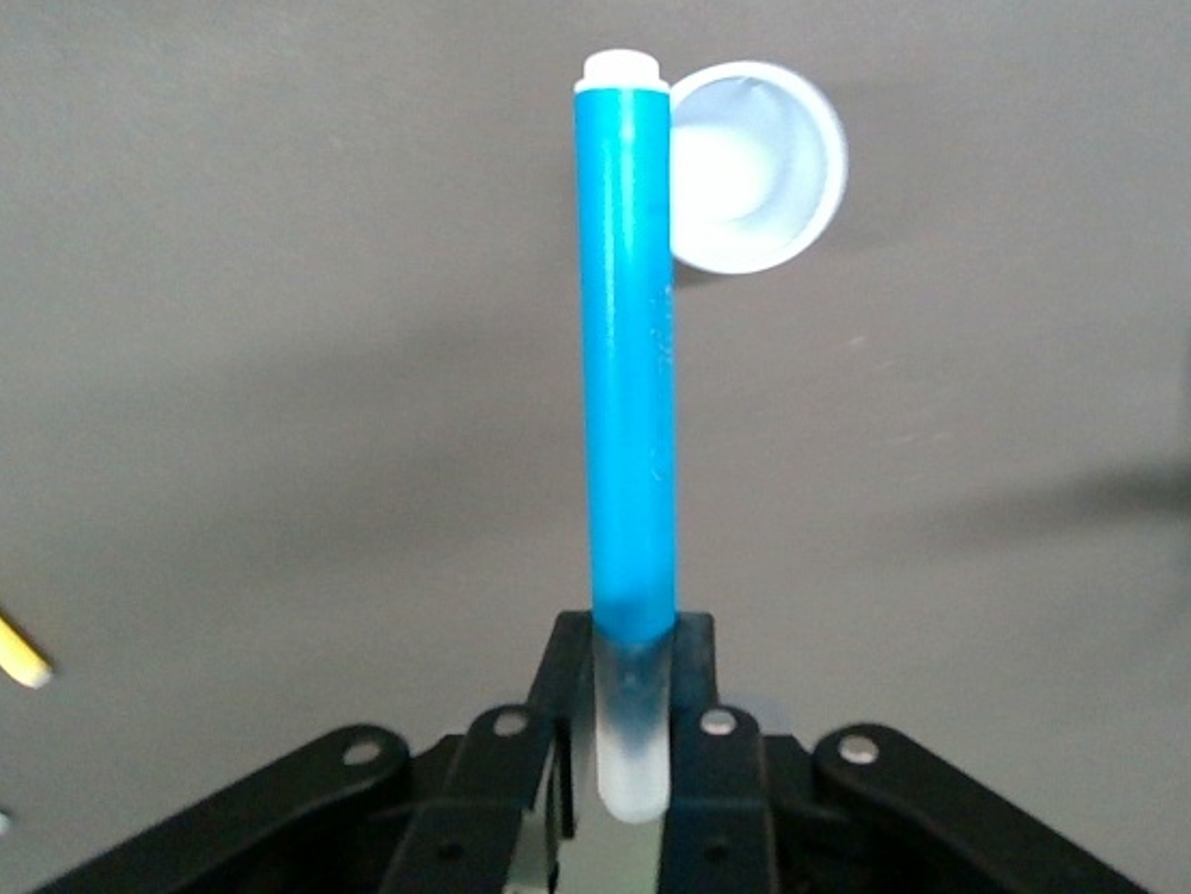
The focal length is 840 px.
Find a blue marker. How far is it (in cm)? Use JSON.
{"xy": [619, 95], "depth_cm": 12.5}
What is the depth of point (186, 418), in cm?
49.0
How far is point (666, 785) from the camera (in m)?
0.153
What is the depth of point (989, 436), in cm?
53.0
